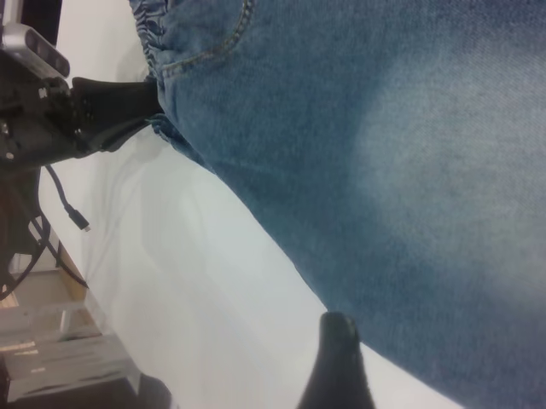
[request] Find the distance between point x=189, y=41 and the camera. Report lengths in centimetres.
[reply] Its depth is about 32.8 centimetres.
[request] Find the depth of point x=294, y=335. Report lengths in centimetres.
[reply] About 33.4 centimetres.
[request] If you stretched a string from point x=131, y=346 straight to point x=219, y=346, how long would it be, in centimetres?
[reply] Just about 16.9 centimetres.
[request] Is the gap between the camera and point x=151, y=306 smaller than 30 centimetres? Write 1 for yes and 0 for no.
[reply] 0
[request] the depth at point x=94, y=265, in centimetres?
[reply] It's roughly 60.1 centimetres from the lens.
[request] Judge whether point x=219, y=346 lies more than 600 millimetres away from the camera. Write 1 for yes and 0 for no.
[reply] 0
